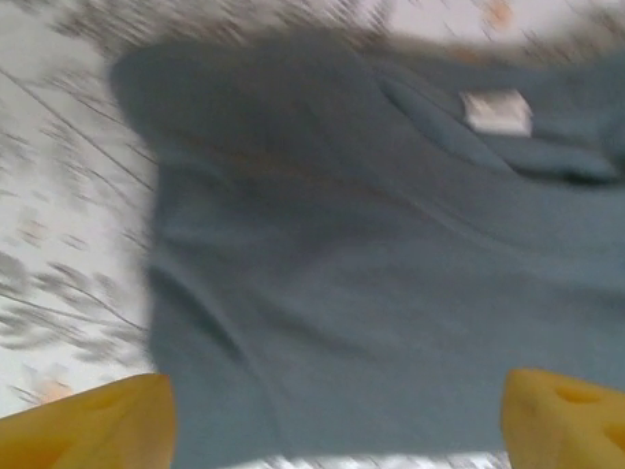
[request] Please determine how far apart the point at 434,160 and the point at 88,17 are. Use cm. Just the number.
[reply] 17
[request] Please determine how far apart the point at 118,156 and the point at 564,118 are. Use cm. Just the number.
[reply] 19
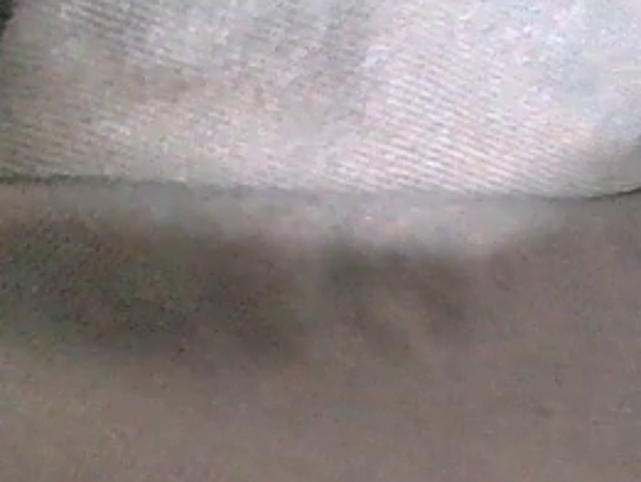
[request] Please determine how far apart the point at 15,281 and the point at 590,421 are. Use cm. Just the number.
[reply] 5
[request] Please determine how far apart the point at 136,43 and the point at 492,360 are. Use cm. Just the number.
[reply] 4
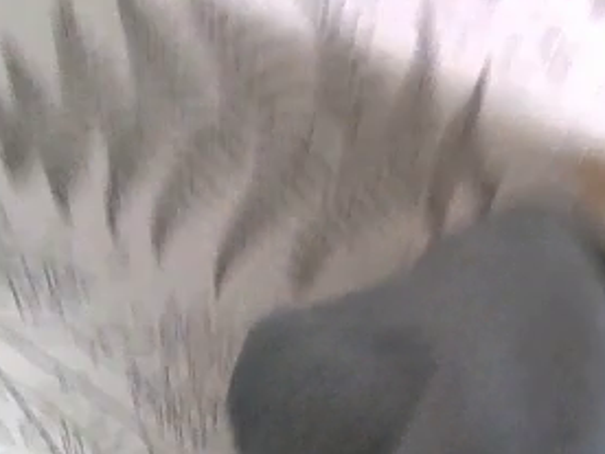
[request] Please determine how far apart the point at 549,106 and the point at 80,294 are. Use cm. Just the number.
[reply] 15
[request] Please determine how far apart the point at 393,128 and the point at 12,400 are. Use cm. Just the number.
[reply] 13
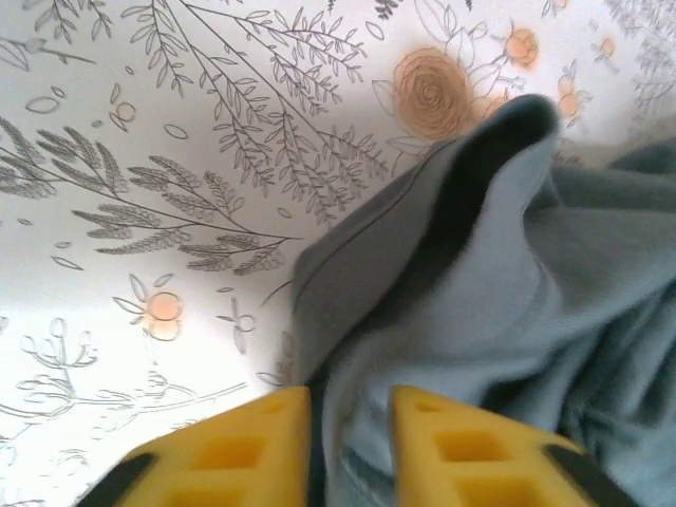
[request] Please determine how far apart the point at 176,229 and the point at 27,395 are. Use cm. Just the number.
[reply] 7
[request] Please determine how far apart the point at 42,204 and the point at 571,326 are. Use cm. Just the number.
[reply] 17
